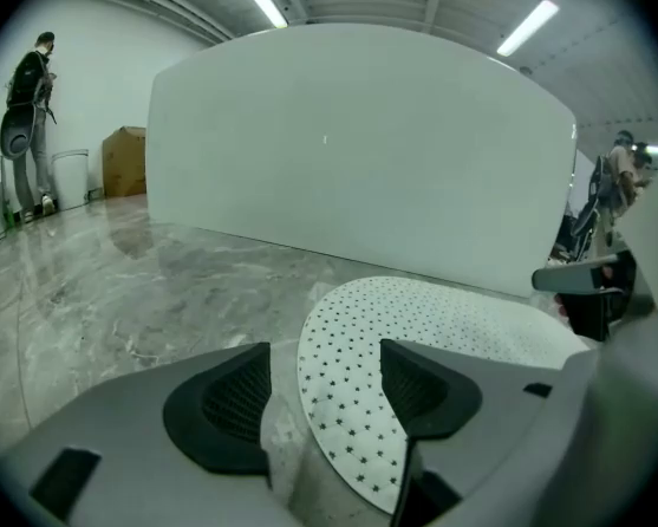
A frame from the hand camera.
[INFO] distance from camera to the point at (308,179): 14.4 inches
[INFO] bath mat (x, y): (425,312)
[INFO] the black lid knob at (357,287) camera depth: black lid knob not visible
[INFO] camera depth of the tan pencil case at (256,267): can't see any tan pencil case
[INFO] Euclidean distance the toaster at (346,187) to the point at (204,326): no toaster in view
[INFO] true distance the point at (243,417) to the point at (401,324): 8.9 inches
